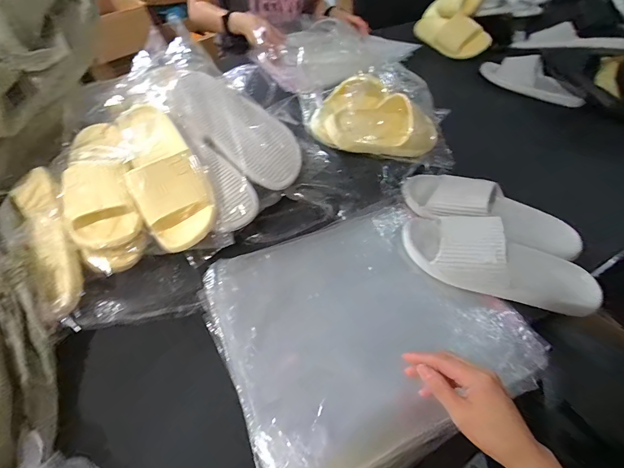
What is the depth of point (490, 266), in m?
0.478
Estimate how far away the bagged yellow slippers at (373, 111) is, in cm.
61.0
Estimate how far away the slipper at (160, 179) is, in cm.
50.5
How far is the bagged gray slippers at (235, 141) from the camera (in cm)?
59.3
